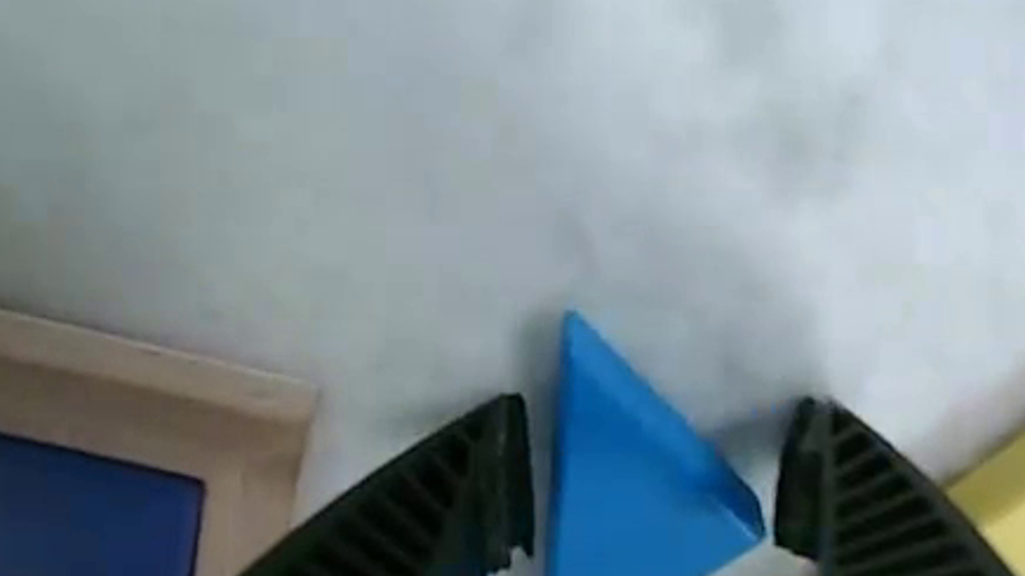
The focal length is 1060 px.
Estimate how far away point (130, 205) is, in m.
0.11
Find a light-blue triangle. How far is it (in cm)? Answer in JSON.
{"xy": [619, 525], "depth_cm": 12.0}
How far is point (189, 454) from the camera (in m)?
0.12
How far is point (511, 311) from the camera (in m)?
0.11
